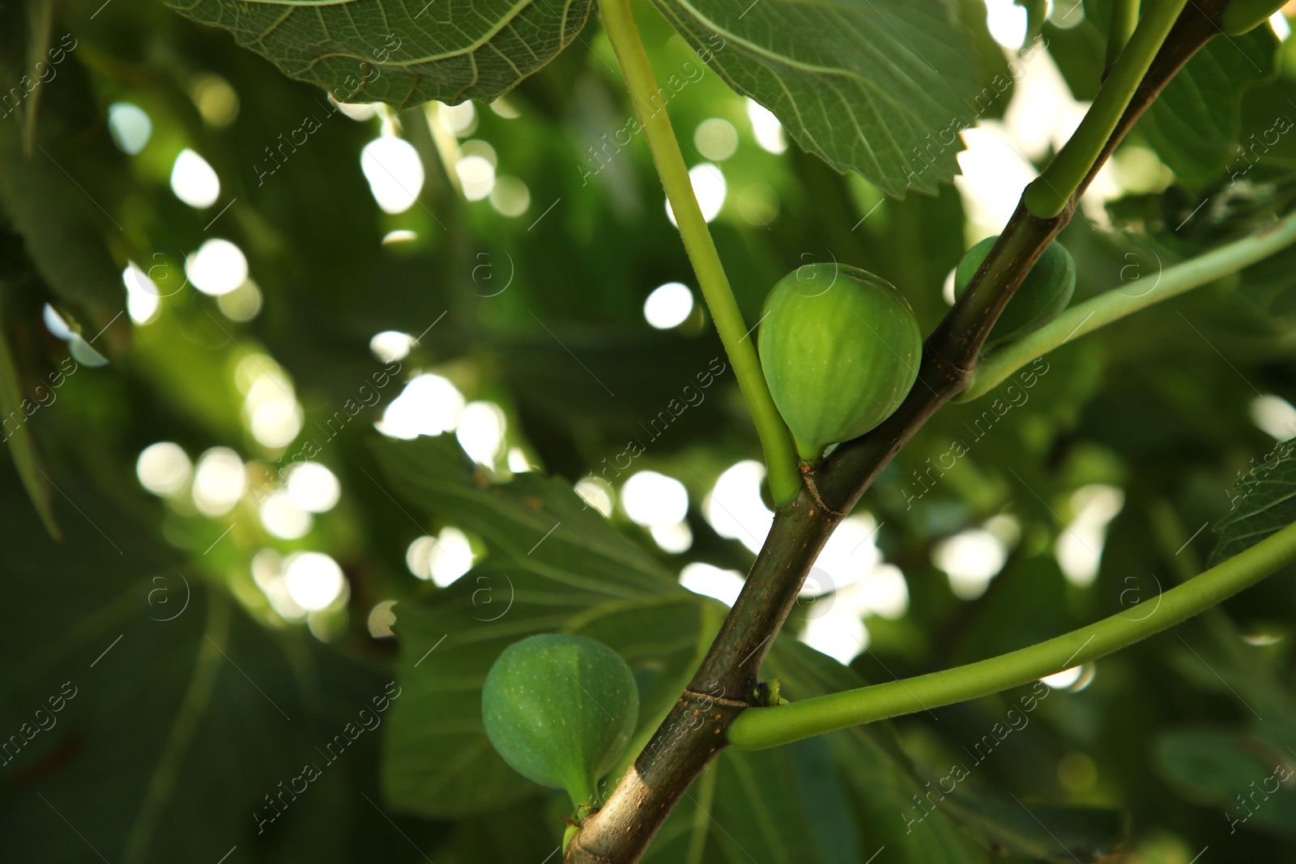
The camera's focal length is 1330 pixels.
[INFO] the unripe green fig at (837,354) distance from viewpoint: 25.9 centimetres.
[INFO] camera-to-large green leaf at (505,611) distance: 35.7 centimetres.
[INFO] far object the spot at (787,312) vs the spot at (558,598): The spot at (558,598).
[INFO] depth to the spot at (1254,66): 33.6 centimetres.
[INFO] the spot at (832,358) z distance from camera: 25.8 centimetres.
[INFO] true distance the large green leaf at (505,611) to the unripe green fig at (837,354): 13.9 centimetres.
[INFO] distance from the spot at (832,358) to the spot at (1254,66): 16.1 centimetres.
